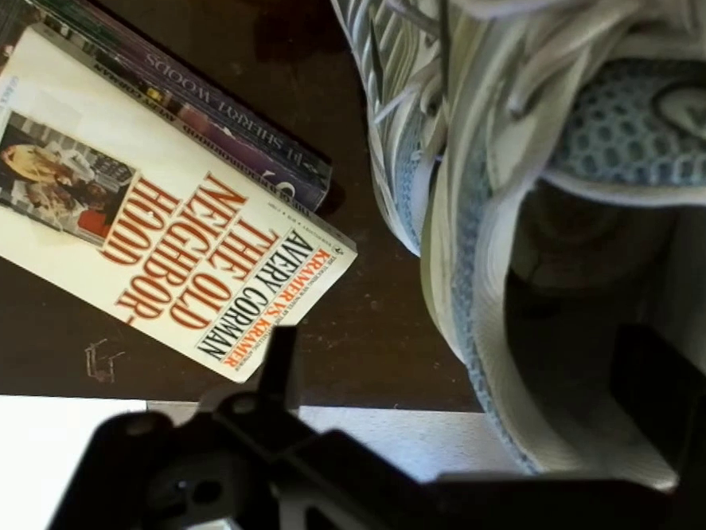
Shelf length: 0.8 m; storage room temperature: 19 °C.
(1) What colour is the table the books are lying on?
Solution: Dark brown
(2) From where this photo was taken, how far away is the spot at pixel (x=613, y=241)?
Solution: The depth is 175 mm.
(3) quick check: the dark-spined book at (x=220, y=108) or the spot at pixel (x=181, y=370) closer to cam?
Solution: The dark-spined book at (x=220, y=108) is closest.
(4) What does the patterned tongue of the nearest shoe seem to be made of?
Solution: Mesh fabric
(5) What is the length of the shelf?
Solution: The shelf is 0.8 m long.
(6) So how far away from us is the cream paperback at (x=155, y=220) in this picture?
Solution: Maybe 290 mm.
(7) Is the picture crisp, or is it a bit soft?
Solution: A bit soft and grainy
